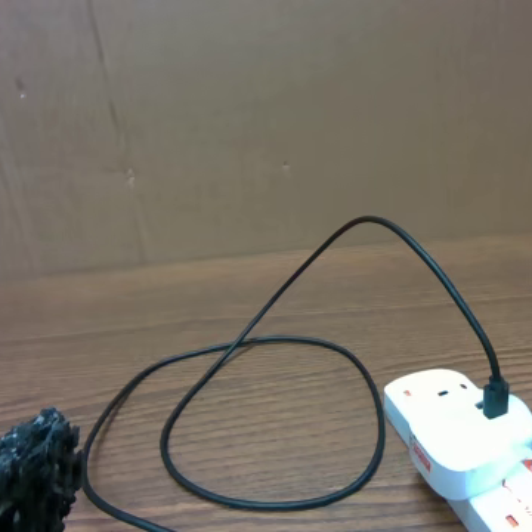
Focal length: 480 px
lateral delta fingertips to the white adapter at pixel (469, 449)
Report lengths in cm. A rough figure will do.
About 8 centimeters right.
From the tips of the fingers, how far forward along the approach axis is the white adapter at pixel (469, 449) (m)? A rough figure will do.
Roughly 0.12 meters ahead of the tips.
